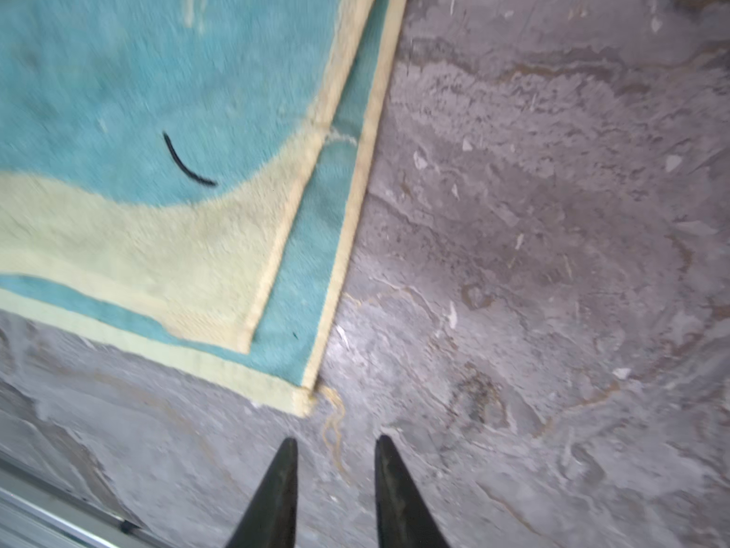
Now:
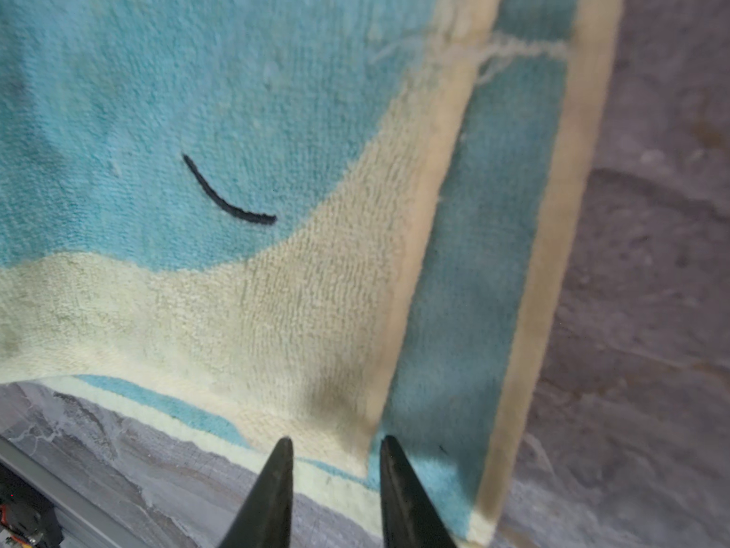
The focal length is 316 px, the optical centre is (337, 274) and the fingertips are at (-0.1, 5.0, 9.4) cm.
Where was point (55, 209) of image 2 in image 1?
[35, 143]
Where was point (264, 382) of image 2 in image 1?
[191, 284]
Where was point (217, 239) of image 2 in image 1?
[174, 189]
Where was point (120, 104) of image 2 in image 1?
[119, 88]
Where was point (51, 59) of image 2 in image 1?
[71, 50]
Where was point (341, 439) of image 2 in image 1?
[236, 330]
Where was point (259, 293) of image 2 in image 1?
[199, 225]
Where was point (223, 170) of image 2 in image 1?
[189, 149]
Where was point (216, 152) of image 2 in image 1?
[187, 138]
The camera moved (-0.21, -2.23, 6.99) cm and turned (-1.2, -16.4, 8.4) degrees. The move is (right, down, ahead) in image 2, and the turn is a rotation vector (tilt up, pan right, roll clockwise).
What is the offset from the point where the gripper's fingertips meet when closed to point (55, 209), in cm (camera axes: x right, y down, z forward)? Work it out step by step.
Same point in image 1: (35, 143)
Lens distortion: small
Corrected for the turn = (35, 143) rotated by (1.2, 16.4, -8.4) degrees = (160, 193)
Shift in x = 160 - 55 = 105 px
Pixels from centre = 160 - 337 = -177 px
Depth = (focal length * move right - pixels from centre * move ahead) / shift = (316 * (-0.21) - (-177) * 6.99) / 105 = (-66.36 - (-1237.23)) / 105 = 1170.87 / 105 = 11.2 cm
Right of the camera ≈ -10.0 cm
Down from the camera ≈ -2.1 cm
From the fingertips = (right, down, depth) - fingertips = (-10.0, -2.1, 11.2) - (-0.1, 5.0, 9.4) = (-9.9, -7.1, 1.8) cm
If I closed now, would that point be between the fingertips? no
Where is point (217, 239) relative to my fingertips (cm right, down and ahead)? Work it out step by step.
Same point in image 1: (174, 189)
Lens distortion: small
Corrected for the turn = (174, 189) rotated by (1.2, 16.4, -8.4) degrees = (266, 207)
Shift in x = 266 - 217 = 49 px
Pixels from centre = 266 - 337 = -71 px
Depth = (focal length * move right - pixels from centre * move ahead) / shift = (316 * (-0.21) - (-71) * 6.99) / 49 = (-66.36 - (-496.29)) / 49 = 429.93 / 49 = 8.8 cm
Right of the camera = (x - centre x) * depth / focal length = (217 - 337) * 8.8 / 316 = -3.3 cm
Down from the camera = (y - centre y) * depth / focal length = (239 - 274) * 8.8 / 316 = -1.0 cm
From the fingertips = (right, down, depth) - fingertips = (-3.3, -1.0, 8.8) - (-0.1, 5.0, 9.4) = (-3.2, -6.0, -0.6) cm
If I closed now, would that point be between the fingertips? no
